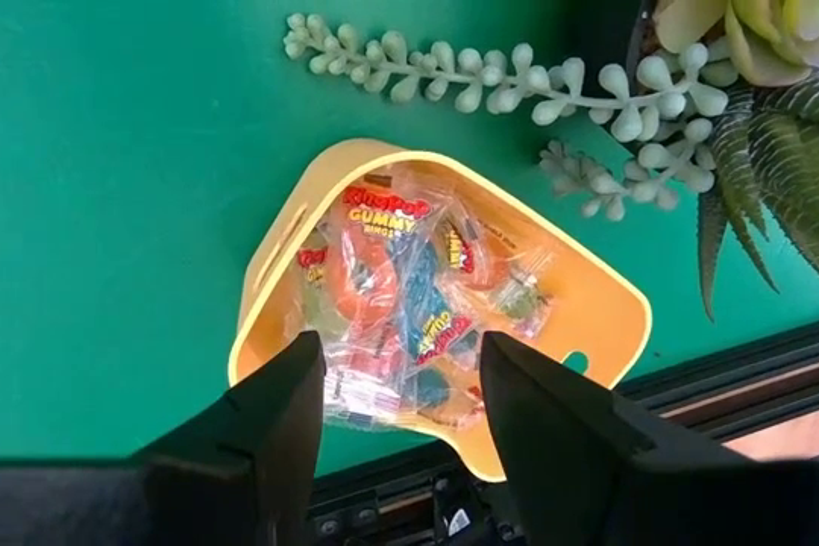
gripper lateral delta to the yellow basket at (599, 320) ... 9 cm right
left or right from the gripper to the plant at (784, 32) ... Right
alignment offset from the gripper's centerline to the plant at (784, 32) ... 10 cm right, 7 cm up
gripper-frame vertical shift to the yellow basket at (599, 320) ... 4 cm down
